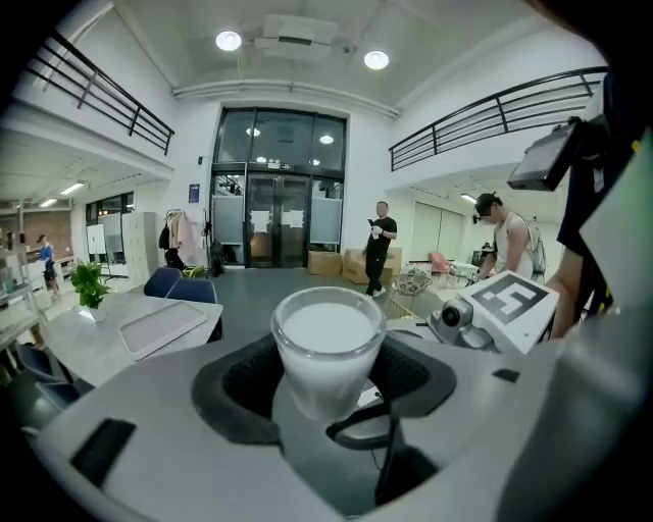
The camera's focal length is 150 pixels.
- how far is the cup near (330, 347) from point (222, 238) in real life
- 14.4 ft
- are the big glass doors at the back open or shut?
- shut
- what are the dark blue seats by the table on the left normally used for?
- sitting on
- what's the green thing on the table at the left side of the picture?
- a potted plant
